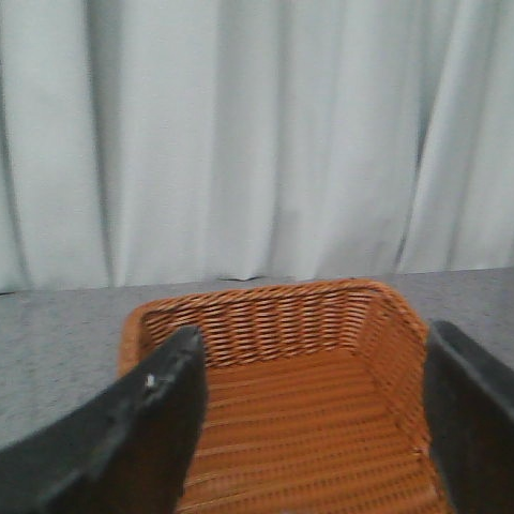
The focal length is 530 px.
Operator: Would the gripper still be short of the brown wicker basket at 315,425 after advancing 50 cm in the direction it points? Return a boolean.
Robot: False
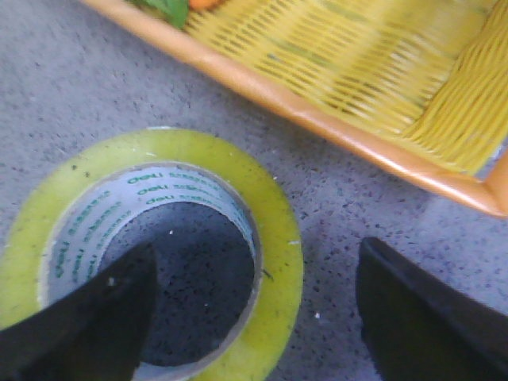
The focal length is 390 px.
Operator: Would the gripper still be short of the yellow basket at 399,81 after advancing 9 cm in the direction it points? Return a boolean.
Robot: True
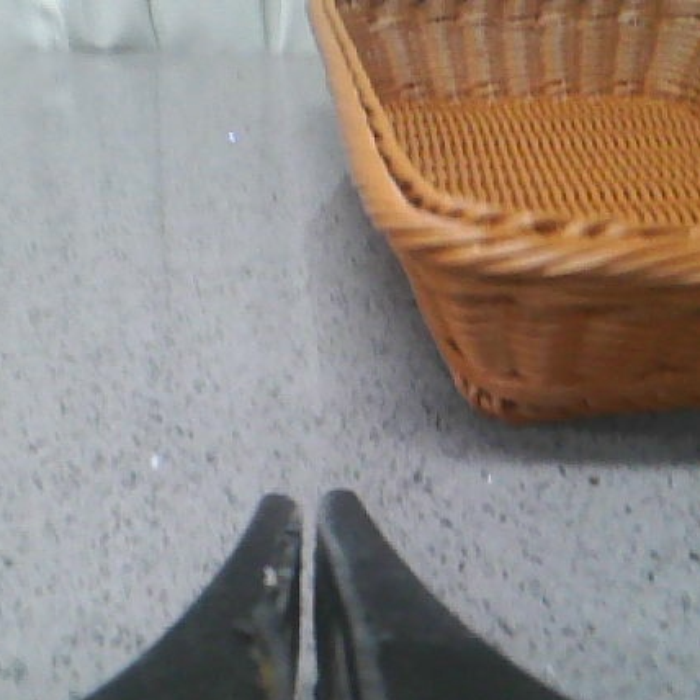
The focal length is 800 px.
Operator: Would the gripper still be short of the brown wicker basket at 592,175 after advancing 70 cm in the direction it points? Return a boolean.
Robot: False
